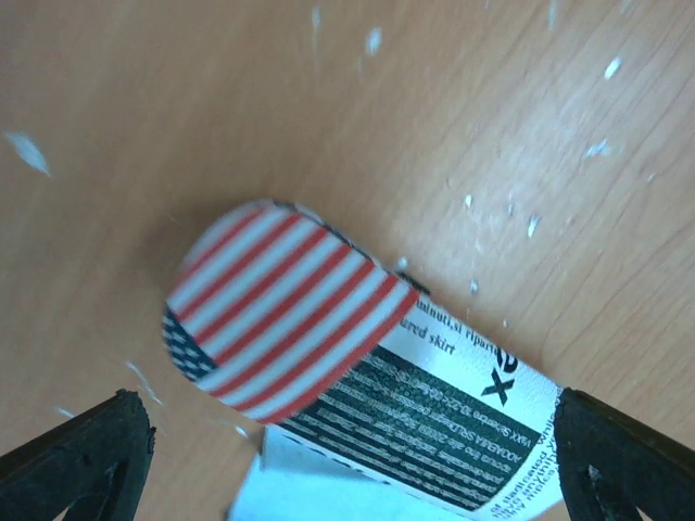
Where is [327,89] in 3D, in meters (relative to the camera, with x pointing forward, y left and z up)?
(0.131, 0.005, 0.053)

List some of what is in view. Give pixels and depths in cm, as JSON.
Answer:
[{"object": "striped case", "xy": [282, 315], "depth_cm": 11.5}]

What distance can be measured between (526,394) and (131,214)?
0.14 metres

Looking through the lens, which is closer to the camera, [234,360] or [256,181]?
[234,360]

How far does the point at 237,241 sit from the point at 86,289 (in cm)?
6.7

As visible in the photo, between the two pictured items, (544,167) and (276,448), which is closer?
(544,167)

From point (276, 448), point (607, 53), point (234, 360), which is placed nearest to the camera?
point (234, 360)

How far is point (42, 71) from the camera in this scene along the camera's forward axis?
0.12 metres

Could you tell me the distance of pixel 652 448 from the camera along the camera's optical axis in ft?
0.21

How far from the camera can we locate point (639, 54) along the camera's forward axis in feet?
0.45

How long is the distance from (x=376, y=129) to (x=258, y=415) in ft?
0.31

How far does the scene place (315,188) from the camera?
14.0 centimetres

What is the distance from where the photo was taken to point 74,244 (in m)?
0.14

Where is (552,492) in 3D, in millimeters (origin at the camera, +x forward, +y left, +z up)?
(150, -74, -82)

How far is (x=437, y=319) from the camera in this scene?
0.13 meters

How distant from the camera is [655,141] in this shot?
5.81 inches

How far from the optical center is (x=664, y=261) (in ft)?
0.54

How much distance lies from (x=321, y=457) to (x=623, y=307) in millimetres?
137
